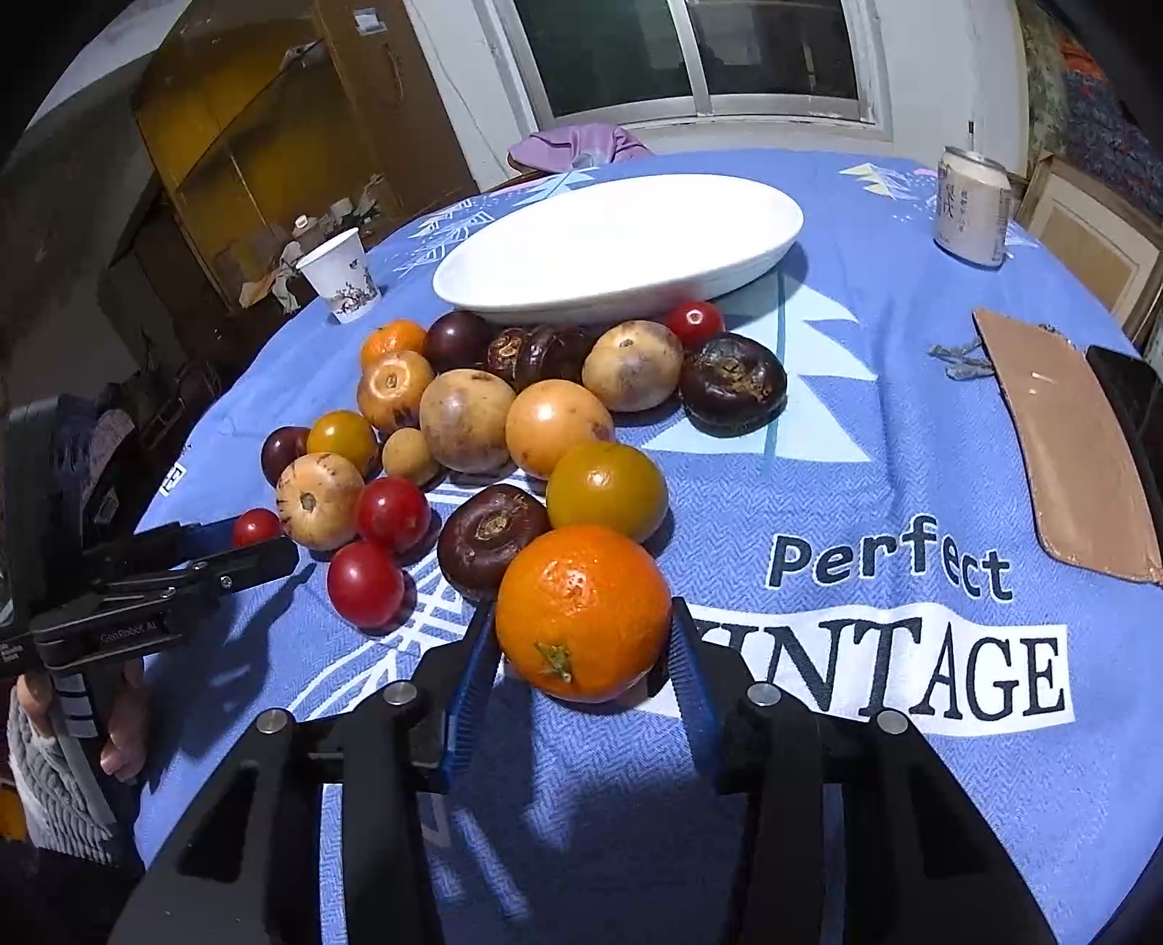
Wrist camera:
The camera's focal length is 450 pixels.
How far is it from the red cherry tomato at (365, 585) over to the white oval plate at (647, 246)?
28.5 centimetres
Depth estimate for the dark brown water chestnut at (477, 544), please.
14.3 centimetres
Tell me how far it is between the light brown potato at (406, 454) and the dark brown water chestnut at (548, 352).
7.4 centimetres
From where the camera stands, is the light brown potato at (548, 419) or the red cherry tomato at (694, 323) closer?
the light brown potato
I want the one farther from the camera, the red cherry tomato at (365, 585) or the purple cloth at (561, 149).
the purple cloth
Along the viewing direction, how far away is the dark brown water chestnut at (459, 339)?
22.3 centimetres
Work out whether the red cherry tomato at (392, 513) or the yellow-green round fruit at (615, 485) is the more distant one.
the red cherry tomato
